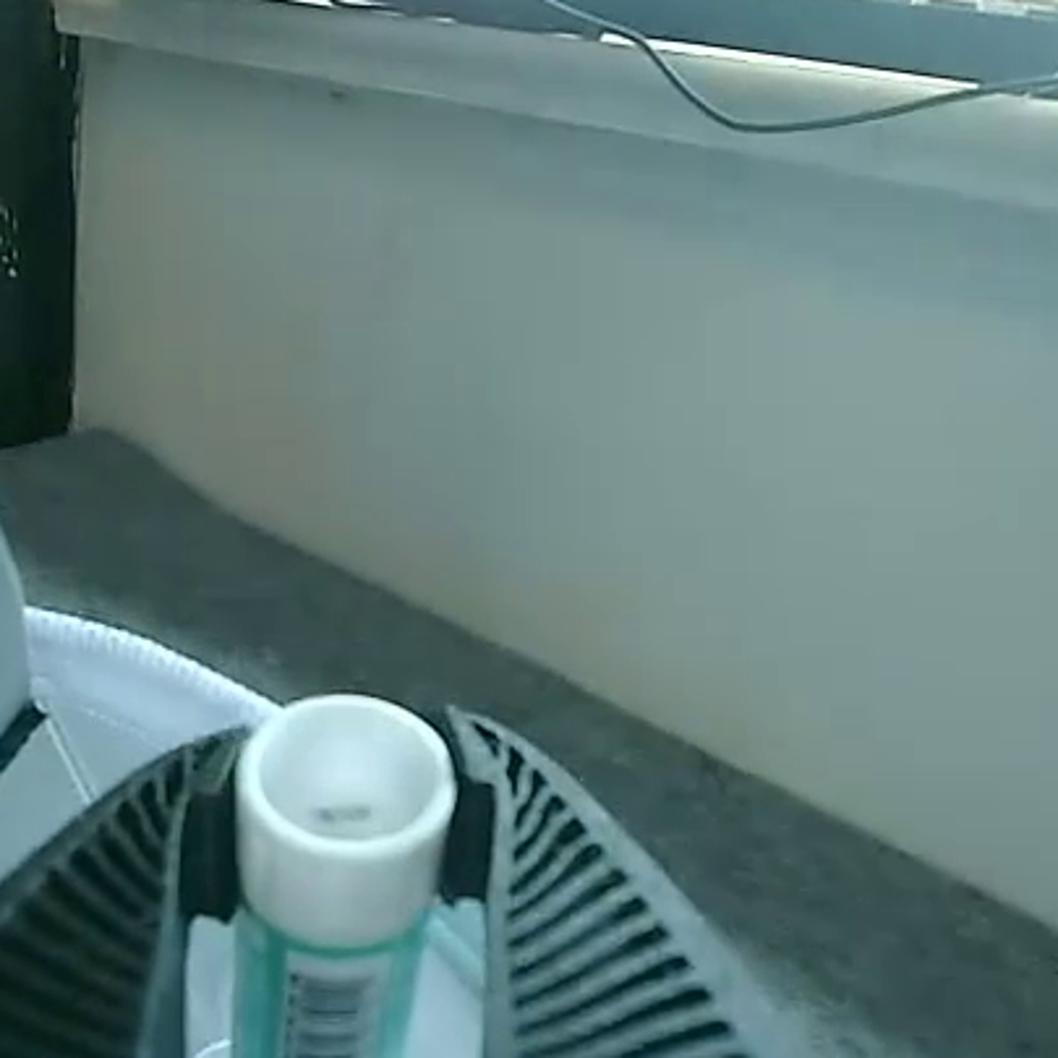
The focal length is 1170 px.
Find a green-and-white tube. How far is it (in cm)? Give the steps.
Location: (346, 779)
Opposite edges: (238, 924), (423, 928)
Span in pixels = √((423 − 238)² + (928 − 924)²) = 185 px
Physical span ≈ 1.7 cm
Distance from the camera = focal length × physical span ÷ span in pixels = 1170 × 1.7 ÷ 185 = 10.8 cm
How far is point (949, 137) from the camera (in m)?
0.367
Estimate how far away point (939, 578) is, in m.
0.439
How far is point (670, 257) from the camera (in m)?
0.471
